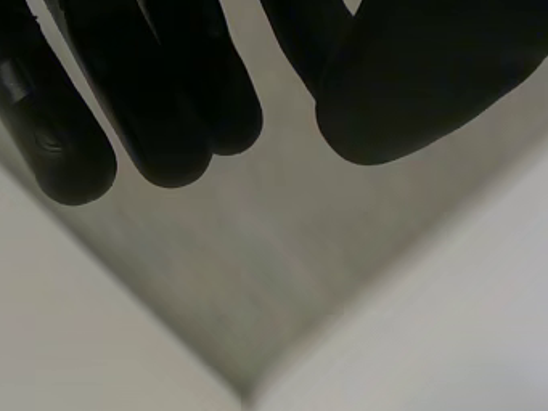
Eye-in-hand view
(1) Out of point (434, 278) and point (396, 381), which one is the farther away? Tell me briefly.
Solution: Farther: point (434, 278)
(2) the depth at point (134, 268)? Tell me briefly.
Solution: It's 0.636 meters away.
(3) Let me know how far beyond point (134, 395) point (237, 408) sits along the viewing direction. Tell me briefly.
Solution: It's 0.118 meters farther away.
(4) Now find how far point (237, 408) is from point (134, 395). Tell me briefly.
Solution: My estimate is 0.151 meters.
(5) How long would a straight line from point (434, 278) to point (410, 345) be? Tell me briefly.
Solution: It's about 0.087 meters.
(6) In the actual world, point (74, 410) is how far from point (134, 268)? Tell me briefly.
Solution: Looks like 0.189 meters.
(7) Quick one: depth of point (74, 410)? Tell me briefly.
Solution: It's about 0.470 meters away.
